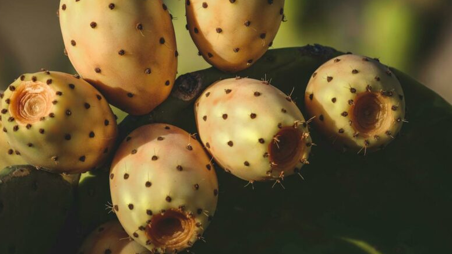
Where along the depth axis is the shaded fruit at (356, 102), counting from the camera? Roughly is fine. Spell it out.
Forty-one centimetres.
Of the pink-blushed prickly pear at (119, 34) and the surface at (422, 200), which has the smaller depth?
The pink-blushed prickly pear at (119, 34).
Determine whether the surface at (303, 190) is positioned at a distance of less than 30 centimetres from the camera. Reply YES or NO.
NO.
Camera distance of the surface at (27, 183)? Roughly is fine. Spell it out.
Forty centimetres.
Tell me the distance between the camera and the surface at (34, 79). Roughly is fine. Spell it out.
Thirty-nine centimetres.
